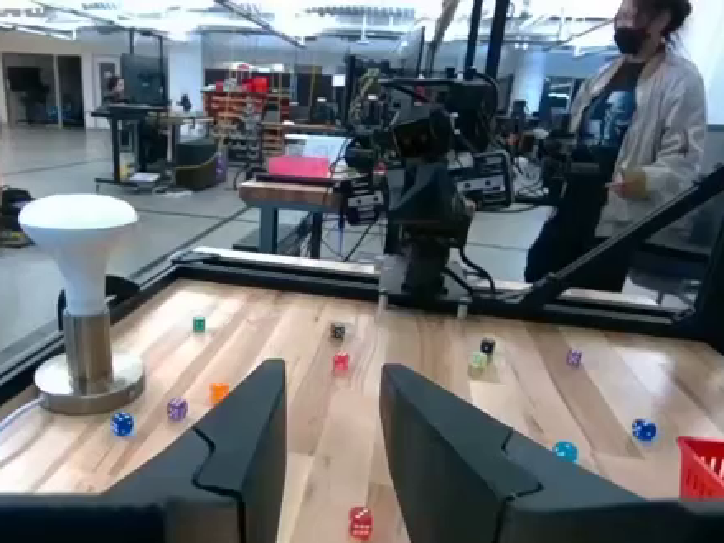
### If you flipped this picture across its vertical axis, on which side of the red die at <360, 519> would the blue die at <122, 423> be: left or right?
right

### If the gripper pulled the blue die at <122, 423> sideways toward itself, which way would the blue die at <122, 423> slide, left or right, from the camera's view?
right

